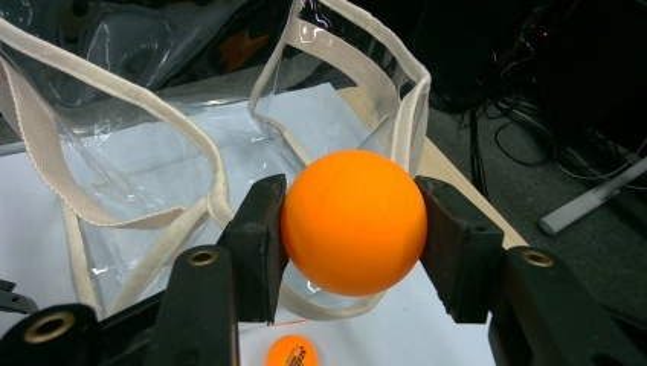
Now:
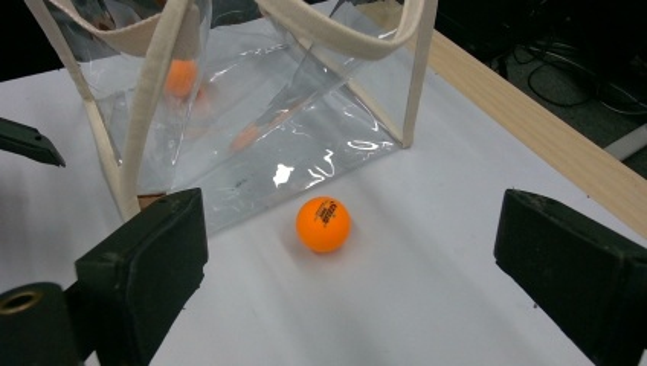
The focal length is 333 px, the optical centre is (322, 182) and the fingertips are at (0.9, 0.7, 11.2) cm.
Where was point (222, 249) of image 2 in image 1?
out of view
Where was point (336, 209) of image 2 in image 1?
[305, 356]
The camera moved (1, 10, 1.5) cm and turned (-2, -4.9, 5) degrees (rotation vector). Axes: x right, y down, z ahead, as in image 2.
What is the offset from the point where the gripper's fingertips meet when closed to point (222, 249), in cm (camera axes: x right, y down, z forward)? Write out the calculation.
In image 1: out of view, so can't triangulate
Depth ≈ 25.0 cm
Right of the camera = (x − centre x) × depth / focal length = (222 − 322) × 25.0 / 333 = -7.5 cm
Down from the camera = (y − centre y) × depth / focal length = (249 − 182) × 25.0 / 333 = 5.0 cm
From the fingertips = (right, down, depth) − fingertips = (-7.5, 5.0, 25.0) − (0.9, 0.7, 11.2) = (-8.4, 4.3, 13.8) cm
If I closed now, would that point be between the fingertips? no
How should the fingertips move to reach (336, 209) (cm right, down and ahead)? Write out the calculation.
In image 1: (305, 356)
Lens distortion: small
With the camera's turn undone = (305, 356) rotated by (2, 4.9, -5) degrees = (348, 341)
Disparity in y = 341 − 209 = 132 px
Pixels from centre = 341 − 182 = 159 px
Depth = (focal length × move down − pixels from centre × move ahead) / disparity = (333 × 10 − 159 × 1.5) / 132 = (3330 − 238.5) / 132 = 3091.5 / 132 = 23.4 cm
Right of the camera = (x − centre x) × depth / focal length = (336 − 322) × 23.4 / 333 = 1.0 cm
Down from the camera = (y − centre y) × depth / focal length = (209 − 182) × 23.4 / 333 = 1.9 cm
From the fingertips = (right, down, depth) − fingertips = (1.0, 1.9, 23.4) − (0.9, 0.7, 11.2) = (0.1, 1.2, 12.2) cm
If I closed now, would that point be between the fingertips? no
